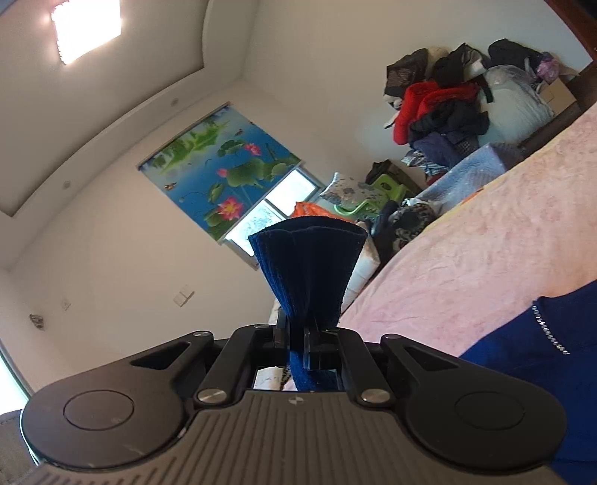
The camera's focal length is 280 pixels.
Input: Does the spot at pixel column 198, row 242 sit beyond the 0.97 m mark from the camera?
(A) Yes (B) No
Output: A
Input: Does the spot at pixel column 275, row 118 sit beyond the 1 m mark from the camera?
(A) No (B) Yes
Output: B
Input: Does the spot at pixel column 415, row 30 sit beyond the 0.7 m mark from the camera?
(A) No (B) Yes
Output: B
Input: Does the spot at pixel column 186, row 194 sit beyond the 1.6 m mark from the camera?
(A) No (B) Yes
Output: B
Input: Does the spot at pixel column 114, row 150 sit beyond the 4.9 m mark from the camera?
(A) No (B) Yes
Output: A
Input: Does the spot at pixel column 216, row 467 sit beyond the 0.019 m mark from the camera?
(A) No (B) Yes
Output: B
